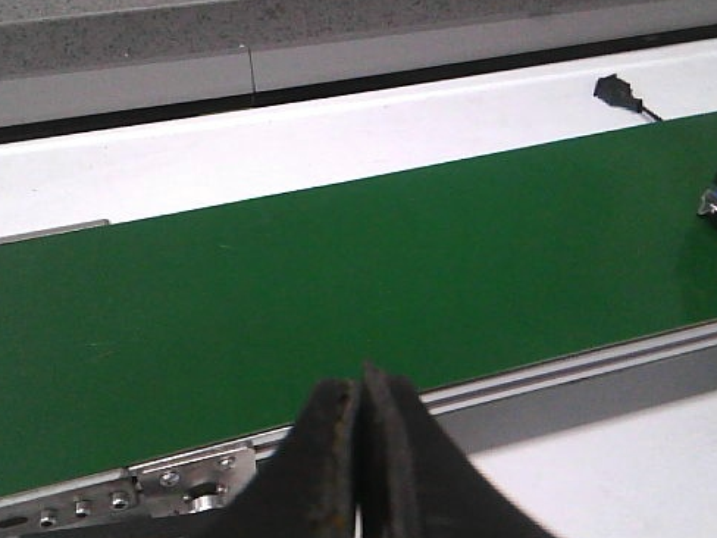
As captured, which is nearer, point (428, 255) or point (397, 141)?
point (428, 255)

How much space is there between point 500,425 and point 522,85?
341 millimetres

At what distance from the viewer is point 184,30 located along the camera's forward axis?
0.53 metres

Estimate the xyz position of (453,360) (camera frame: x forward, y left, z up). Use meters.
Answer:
(0.336, -0.044, -0.043)

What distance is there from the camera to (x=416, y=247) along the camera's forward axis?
1.265ft

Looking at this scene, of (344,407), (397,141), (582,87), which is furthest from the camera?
(582,87)

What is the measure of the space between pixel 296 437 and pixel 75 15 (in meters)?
0.48

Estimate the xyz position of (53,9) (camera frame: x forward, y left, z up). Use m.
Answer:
(0.498, 0.210, 0.179)

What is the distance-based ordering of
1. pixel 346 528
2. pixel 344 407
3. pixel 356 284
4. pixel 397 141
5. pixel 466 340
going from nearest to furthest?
pixel 346 528, pixel 344 407, pixel 466 340, pixel 356 284, pixel 397 141

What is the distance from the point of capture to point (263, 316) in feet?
1.16

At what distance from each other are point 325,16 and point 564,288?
11.74 inches

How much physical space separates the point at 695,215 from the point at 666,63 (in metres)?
0.28

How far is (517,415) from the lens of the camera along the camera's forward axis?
36.4 cm

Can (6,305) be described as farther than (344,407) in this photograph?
Yes

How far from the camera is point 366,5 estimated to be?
0.54m

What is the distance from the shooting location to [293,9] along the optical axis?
53.3 centimetres

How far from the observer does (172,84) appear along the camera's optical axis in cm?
56.4

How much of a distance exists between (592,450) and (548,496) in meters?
0.04

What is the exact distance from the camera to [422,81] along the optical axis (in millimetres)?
618

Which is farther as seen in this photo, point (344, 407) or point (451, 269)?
point (451, 269)

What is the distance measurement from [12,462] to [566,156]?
335 mm

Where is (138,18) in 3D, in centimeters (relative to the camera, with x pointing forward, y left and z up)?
(51.0, 15.5, 17.7)

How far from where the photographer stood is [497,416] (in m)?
0.36
